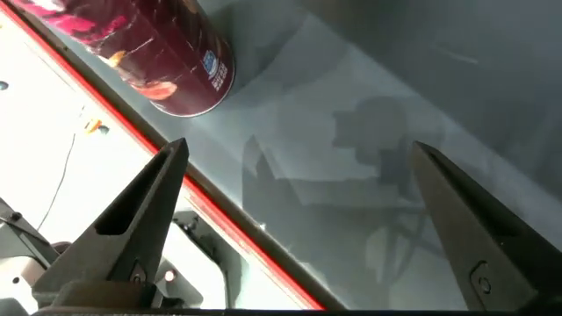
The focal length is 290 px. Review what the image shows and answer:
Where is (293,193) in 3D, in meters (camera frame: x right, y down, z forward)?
(0.010, 0.026, 0.203)

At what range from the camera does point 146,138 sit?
0.215 m

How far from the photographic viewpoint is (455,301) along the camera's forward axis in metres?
0.184

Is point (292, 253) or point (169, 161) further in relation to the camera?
point (292, 253)

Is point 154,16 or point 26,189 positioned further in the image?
point 26,189

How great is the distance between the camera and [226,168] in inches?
8.22

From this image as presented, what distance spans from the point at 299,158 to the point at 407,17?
141 mm

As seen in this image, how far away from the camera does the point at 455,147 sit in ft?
0.661

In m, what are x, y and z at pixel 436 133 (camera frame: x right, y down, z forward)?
(0.112, -0.017, 0.204)

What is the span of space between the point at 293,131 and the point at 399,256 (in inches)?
4.43

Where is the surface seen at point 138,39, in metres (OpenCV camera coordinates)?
(-0.058, -0.048, 0.116)

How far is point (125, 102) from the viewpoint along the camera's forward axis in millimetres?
222

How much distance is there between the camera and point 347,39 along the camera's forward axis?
0.221 metres

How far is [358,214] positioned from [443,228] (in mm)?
101

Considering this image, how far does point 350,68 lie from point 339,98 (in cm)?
2.6

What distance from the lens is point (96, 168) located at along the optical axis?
1165 mm

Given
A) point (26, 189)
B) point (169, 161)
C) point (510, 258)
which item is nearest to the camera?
point (510, 258)

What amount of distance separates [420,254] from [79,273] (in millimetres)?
192

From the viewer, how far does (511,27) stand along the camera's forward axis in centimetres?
21.7

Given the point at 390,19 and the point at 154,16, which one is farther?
the point at 390,19

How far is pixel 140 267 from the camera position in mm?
79

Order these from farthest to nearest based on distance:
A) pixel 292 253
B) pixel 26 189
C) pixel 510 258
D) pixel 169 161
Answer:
pixel 26 189
pixel 292 253
pixel 169 161
pixel 510 258

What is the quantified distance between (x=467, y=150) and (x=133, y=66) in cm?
21.5
